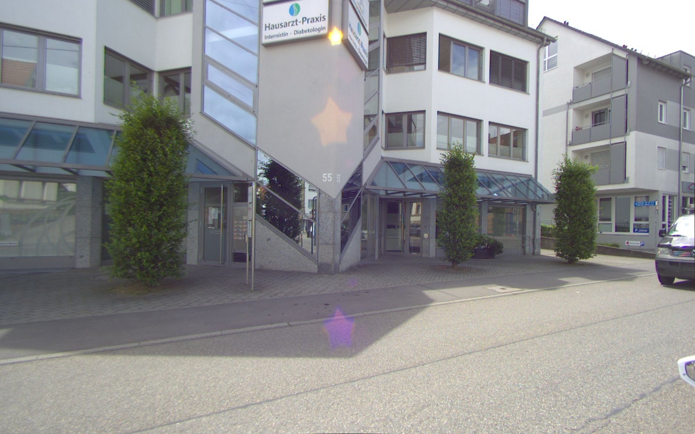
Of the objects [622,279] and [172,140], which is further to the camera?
[622,279]

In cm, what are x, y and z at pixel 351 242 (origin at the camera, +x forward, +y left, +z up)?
(1073, -3, -66)

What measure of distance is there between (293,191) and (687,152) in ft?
93.7

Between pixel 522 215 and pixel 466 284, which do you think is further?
pixel 522 215

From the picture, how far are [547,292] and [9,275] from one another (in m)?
12.2

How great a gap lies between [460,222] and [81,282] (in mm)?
9913

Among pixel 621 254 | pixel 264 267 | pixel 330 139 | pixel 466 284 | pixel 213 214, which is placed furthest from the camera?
pixel 621 254

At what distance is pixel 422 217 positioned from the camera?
15.0 meters

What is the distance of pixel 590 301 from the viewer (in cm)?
706

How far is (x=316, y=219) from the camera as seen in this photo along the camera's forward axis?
30.7 ft

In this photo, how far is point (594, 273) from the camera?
1081 cm

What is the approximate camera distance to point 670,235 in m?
9.65

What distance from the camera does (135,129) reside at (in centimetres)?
717

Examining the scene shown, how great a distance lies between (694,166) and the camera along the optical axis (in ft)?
83.4

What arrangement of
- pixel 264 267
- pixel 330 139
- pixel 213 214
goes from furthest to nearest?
pixel 213 214
pixel 264 267
pixel 330 139

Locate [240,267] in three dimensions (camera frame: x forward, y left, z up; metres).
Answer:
(9.78, 3.02, -1.25)

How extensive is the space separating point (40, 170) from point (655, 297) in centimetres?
1488

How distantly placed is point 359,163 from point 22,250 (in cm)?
947

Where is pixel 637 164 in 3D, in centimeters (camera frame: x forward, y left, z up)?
(2222, -1790, 334)

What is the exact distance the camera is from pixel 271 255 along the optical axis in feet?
32.1

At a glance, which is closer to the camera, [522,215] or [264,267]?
[264,267]

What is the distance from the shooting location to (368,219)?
43.8ft

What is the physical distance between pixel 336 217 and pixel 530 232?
41.2ft
